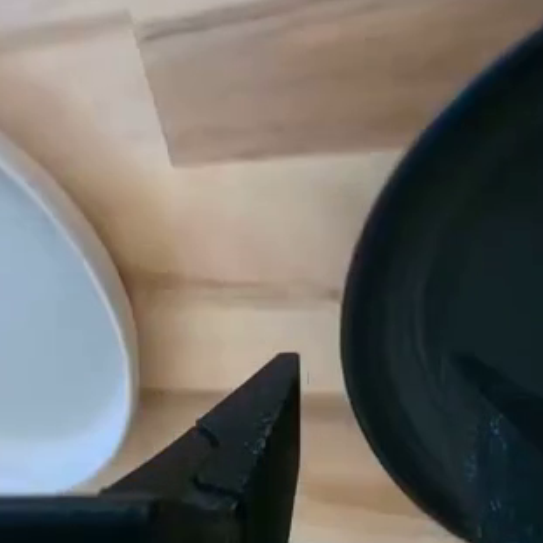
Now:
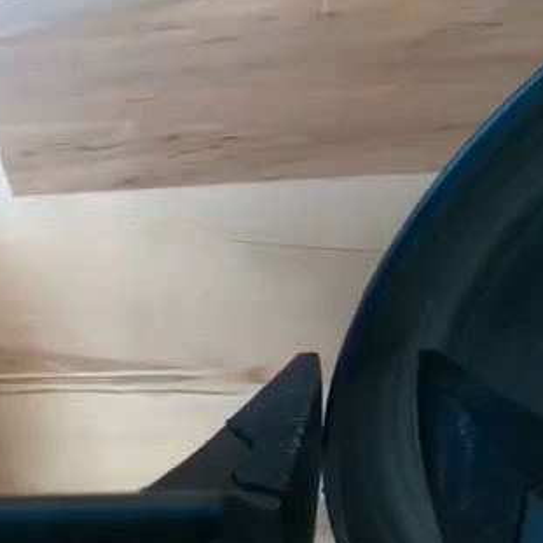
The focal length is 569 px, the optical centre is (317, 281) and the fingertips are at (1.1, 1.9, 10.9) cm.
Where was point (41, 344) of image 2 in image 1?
[186, 270]
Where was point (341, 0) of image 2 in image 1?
[383, 29]
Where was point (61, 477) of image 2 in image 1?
[196, 375]
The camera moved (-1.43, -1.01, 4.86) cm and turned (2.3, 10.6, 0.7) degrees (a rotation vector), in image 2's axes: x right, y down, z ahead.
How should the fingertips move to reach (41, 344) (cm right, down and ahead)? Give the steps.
In image 1: (186, 270)
Lens distortion: small
With the camera's turn undone = (186, 270) rotated by (-2.3, -10.6, -0.7) degrees = (69, 295)
Parallax in y = 295 - 344 = -49 px
Pixels from centre = 295 - 281 = 14 px
Depth = (focal length * move down - pixels from centre * move ahead) / parallax = (569 * (-1.01) - 14 * 4.86) / (-49) = (-574.69 - 68.04) / (-49) = -642.73 / (-49) = 13.1 cm
Right of the camera = (x - centre x) * depth / focal length = (41 - 317) * 13.1 / 569 = -6.4 cm
Down from the camera = (y - centre y) * depth / focal length = (344 - 281) * 13.1 / 569 = 1.5 cm
From the fingertips = (right, down, depth) - fingertips = (-6.4, 1.5, 13.1) - (1.1, 1.9, 10.9) = (-7.5, -0.4, 2.2) cm
If I closed now, would that point be between the fingertips? no
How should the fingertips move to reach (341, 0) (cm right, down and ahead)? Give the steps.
In image 1: (383, 29)
Lens distortion: small
With the camera's turn undone = (383, 29) rotated by (-2.3, -10.6, -0.7) degrees = (274, 57)
Parallax in x = 274 - 341 = -67 px
Pixels from centre = 274 - 317 = -43 px
Depth = (focal length * move right - pixels from centre * move ahead) / parallax = (569 * (-1.43) - (-43) * 4.86) / (-67) = (-813.67 - (-208.98)) / (-67) = -604.69 / (-67) = 9.0 cm
Right of the camera = (x - centre x) * depth / focal length = (341 - 317) * 9.0 / 569 = 0.4 cm
Down from the camera = (y - centre y) * depth / focal length = (0 - 281) * 9.0 / 569 = -4.4 cm
From the fingertips = (right, down, depth) - fingertips = (0.4, -4.4, 9.0) - (1.1, 1.9, 10.9) = (-0.7, -6.3, -1.9) cm
If I closed now, would that point be between the fingertips? no
